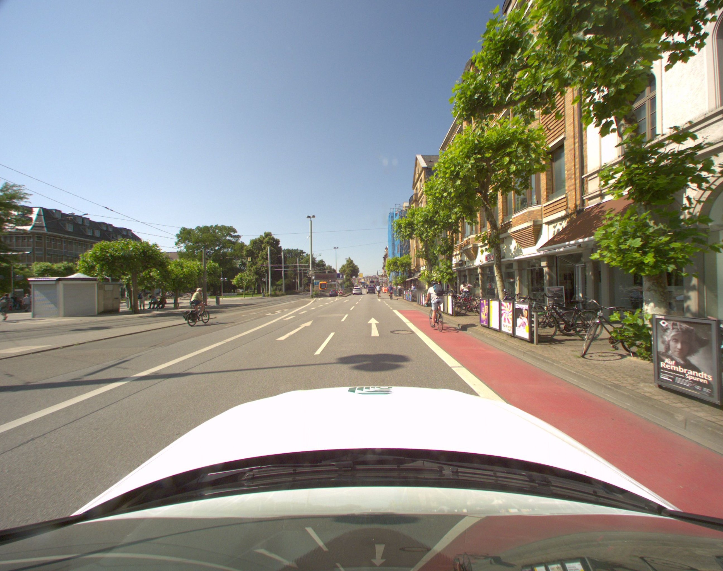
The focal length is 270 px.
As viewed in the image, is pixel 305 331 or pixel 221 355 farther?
pixel 305 331

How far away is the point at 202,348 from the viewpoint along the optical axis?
7782 millimetres

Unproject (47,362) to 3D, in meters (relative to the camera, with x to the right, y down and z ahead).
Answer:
(-8.09, 1.96, 6.87)

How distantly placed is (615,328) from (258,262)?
66692mm

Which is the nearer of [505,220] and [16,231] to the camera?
[505,220]

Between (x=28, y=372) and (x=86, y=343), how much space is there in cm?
424

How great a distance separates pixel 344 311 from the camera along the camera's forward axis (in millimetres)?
17982

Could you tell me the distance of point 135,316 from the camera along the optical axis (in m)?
19.9

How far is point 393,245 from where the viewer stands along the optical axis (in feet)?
199

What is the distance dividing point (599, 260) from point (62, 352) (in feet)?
46.7

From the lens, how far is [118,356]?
23.8 ft

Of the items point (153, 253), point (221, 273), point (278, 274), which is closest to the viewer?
point (153, 253)

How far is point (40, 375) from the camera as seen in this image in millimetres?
5611

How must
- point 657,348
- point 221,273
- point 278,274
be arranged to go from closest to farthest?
point 657,348, point 221,273, point 278,274

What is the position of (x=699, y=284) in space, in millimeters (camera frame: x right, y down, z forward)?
(8606, 8, 6983)

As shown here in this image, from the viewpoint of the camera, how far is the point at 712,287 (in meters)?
6.98

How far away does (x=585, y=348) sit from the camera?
6027 millimetres

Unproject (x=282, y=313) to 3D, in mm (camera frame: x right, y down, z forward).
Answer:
(-5633, 1990, 18212)

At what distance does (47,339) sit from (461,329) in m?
16.1

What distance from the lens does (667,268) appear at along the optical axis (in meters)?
4.61

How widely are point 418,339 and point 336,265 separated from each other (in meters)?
70.8

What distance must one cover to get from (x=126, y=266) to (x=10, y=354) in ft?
43.8

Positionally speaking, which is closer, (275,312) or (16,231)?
(275,312)
